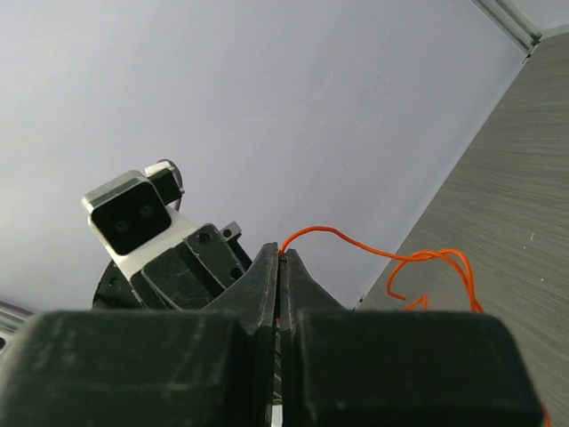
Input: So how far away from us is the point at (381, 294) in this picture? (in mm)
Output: 676
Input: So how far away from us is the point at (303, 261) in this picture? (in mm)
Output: 757
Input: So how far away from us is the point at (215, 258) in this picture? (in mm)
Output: 209
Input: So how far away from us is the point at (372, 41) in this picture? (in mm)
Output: 667
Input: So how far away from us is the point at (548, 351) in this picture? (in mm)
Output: 376
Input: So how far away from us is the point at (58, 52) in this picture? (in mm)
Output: 588
